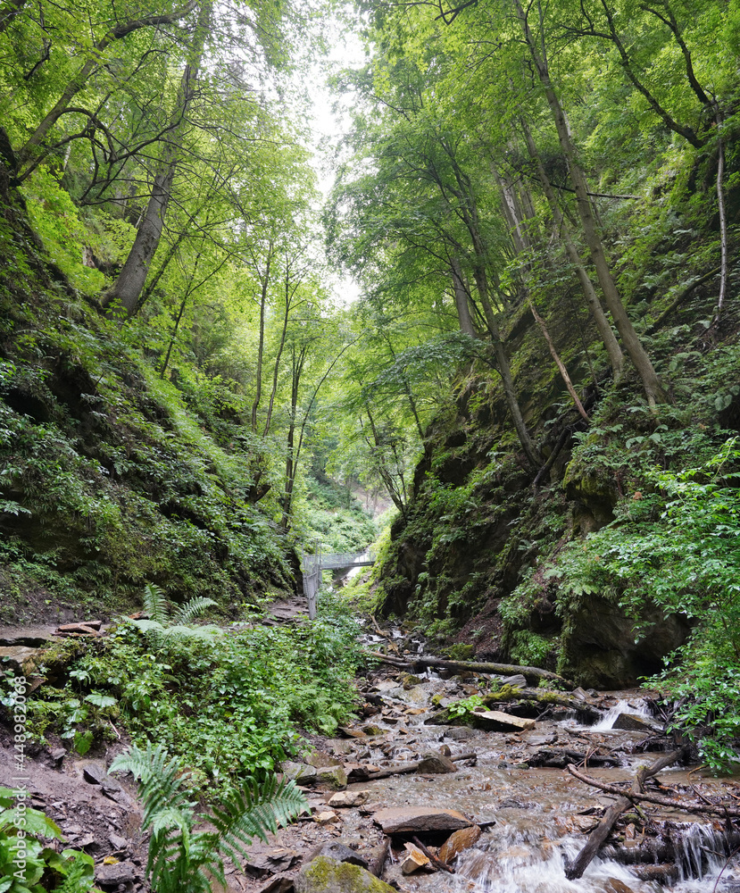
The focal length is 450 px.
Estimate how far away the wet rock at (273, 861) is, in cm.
310.4
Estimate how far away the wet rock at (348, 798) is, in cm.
426.2
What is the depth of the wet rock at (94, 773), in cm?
310.7
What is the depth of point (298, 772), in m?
4.605
